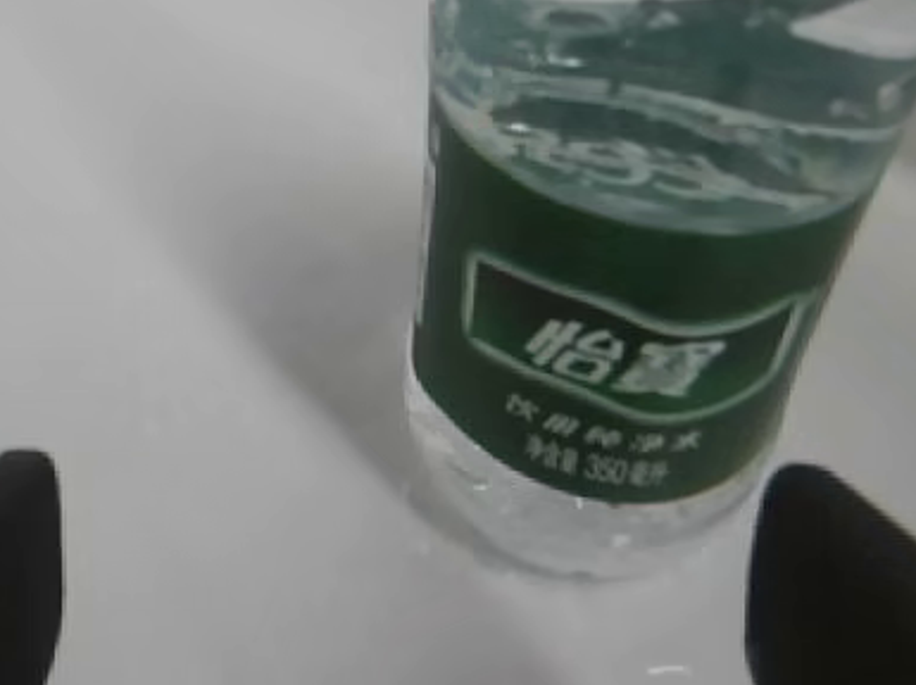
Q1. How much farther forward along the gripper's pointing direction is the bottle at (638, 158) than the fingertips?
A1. 1.1 cm.

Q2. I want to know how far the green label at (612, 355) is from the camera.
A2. 13.2 cm.

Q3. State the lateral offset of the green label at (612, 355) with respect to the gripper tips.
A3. Right 2.1 cm.

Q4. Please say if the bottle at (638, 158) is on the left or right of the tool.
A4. Right.

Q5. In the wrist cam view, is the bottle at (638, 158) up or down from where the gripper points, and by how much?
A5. Up 3.6 cm.

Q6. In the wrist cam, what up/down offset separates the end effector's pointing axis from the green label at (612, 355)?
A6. Up 1.1 cm.

